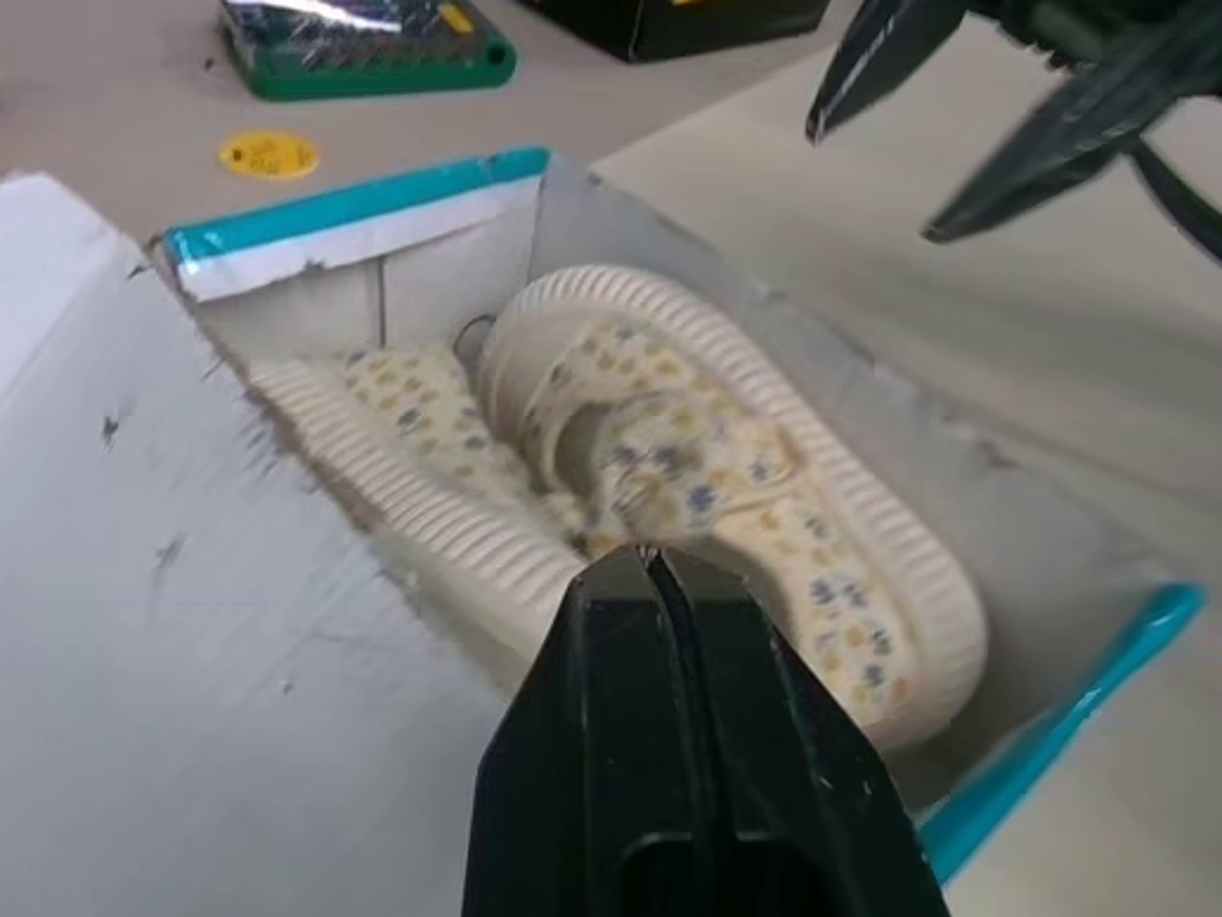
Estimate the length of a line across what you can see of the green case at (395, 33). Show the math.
Real size ~ 14.7 cm
Edge pixels: (227, 42), (494, 29)
Size in pixels = sqrt((494 - 227)**2 + (42 - 29)**2) = 267 px
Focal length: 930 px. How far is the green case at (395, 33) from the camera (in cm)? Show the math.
Depth = focal length * real size / size in pixels = 930 * 14.7 / 267 = 51.2 cm
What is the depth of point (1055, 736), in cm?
15.4
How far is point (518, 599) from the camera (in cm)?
17.0
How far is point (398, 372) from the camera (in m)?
0.244
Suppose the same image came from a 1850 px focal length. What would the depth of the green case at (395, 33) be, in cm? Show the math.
Depth = focal length * real size / size in pixels = 1850 * 14.7 / 267 = 101.9 cm
